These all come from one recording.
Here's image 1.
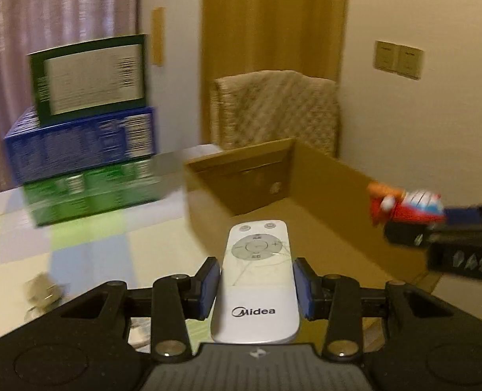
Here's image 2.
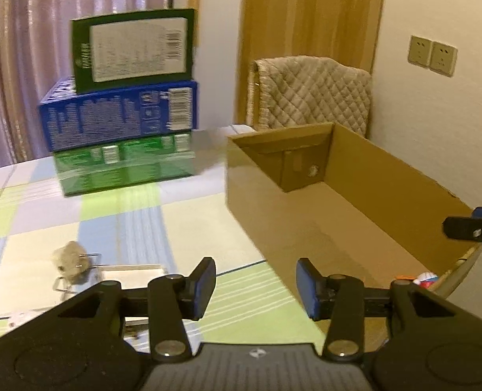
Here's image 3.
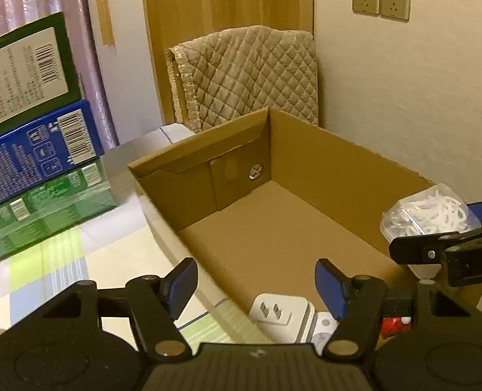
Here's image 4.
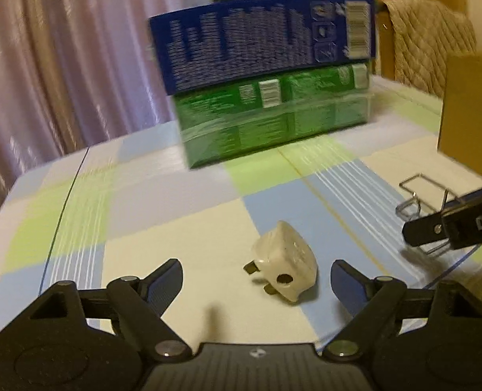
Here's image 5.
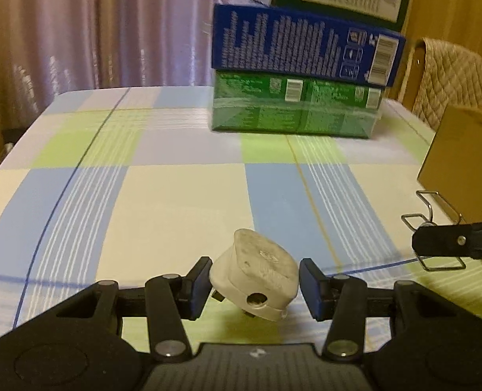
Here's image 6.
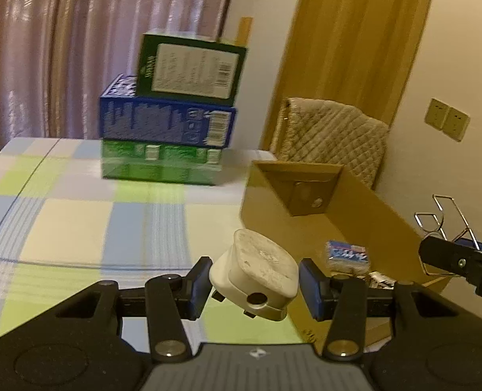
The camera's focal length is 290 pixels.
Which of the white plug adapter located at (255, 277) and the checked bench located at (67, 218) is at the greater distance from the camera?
checked bench
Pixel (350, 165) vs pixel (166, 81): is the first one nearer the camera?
no
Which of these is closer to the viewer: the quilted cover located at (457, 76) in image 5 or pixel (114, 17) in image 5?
quilted cover located at (457, 76) in image 5
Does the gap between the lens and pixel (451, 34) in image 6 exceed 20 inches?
yes
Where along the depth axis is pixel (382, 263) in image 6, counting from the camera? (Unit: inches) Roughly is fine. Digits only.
19
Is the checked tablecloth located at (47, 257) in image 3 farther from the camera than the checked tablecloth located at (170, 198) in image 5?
yes
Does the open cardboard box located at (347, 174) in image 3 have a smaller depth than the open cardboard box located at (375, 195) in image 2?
yes
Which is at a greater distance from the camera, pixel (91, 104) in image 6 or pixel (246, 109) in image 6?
pixel (91, 104) in image 6
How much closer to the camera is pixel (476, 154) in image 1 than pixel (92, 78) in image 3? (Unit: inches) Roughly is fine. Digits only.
23
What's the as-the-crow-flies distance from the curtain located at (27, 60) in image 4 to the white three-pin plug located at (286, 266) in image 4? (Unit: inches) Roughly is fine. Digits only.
52
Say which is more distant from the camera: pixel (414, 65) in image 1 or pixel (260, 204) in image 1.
pixel (414, 65) in image 1
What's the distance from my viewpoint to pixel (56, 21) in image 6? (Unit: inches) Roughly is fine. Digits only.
42
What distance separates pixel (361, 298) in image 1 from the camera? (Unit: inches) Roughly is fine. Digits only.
3
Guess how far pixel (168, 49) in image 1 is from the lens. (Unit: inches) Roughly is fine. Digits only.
34
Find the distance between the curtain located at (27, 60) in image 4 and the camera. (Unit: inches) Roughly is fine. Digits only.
35
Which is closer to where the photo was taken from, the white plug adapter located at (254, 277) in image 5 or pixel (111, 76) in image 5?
white plug adapter located at (254, 277) in image 5
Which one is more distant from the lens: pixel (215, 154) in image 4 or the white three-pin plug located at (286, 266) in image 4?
pixel (215, 154) in image 4
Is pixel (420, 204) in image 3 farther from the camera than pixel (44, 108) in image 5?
no
